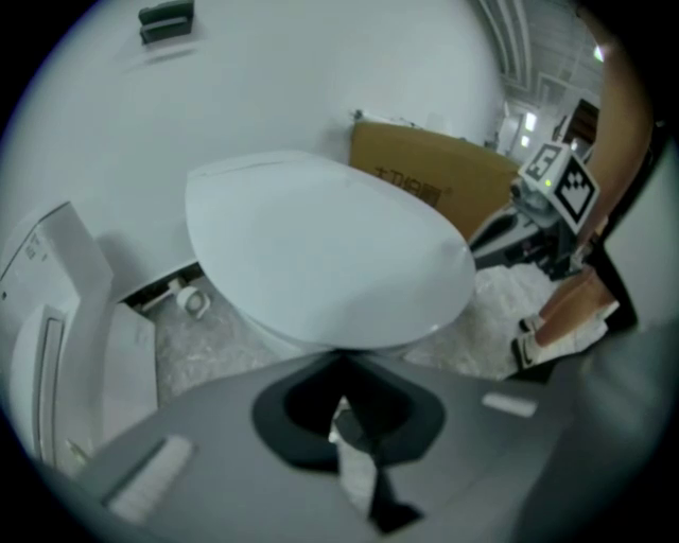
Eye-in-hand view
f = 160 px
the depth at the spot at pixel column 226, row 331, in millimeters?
roughly 520 mm
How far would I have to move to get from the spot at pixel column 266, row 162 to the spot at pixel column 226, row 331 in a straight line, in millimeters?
roughly 594 mm
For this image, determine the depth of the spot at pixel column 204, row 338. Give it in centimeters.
roughly 48.1 cm
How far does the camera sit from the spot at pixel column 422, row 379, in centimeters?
roughly 6.1 cm
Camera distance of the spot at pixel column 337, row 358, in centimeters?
roughly 9.7 cm
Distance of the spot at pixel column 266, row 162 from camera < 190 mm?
no
